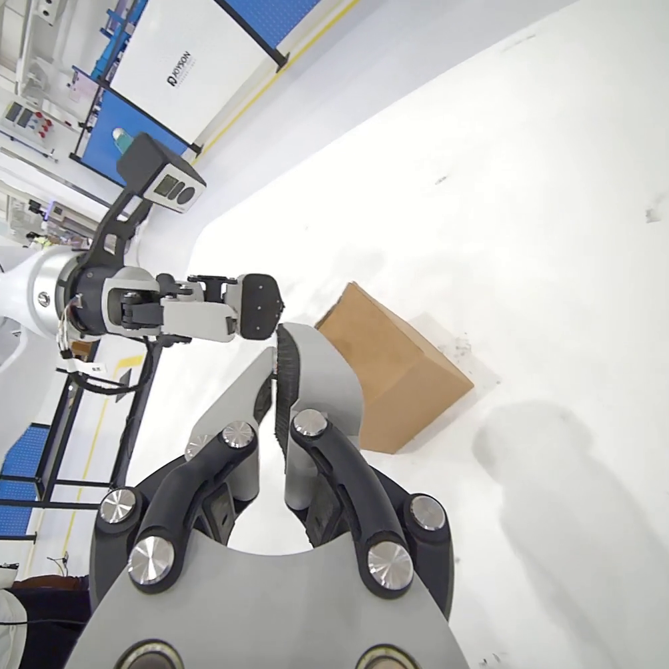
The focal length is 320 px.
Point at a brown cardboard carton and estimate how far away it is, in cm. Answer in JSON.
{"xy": [407, 380], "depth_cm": 19.2}
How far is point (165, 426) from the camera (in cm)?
55.9
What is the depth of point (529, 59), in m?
0.26
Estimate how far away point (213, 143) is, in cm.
316.4
